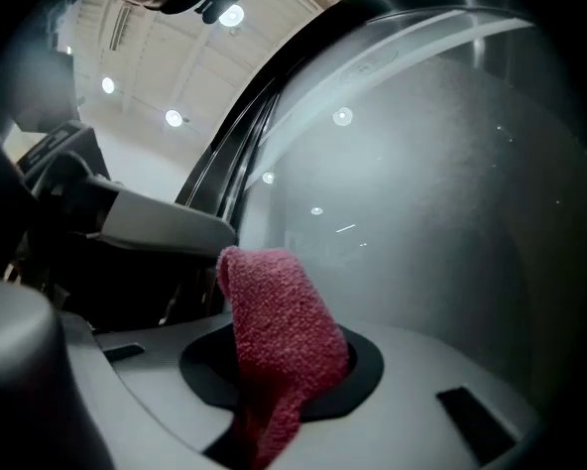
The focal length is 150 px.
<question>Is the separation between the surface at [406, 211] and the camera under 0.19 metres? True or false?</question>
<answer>True</answer>
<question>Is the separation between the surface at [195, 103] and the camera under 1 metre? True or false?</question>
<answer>False</answer>
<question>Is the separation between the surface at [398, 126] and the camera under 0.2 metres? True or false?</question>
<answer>True</answer>
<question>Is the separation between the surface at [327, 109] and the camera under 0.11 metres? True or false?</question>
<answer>False</answer>
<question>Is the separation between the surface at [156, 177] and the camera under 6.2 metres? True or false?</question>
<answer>True</answer>
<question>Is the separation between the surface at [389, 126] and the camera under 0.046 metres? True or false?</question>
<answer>False</answer>
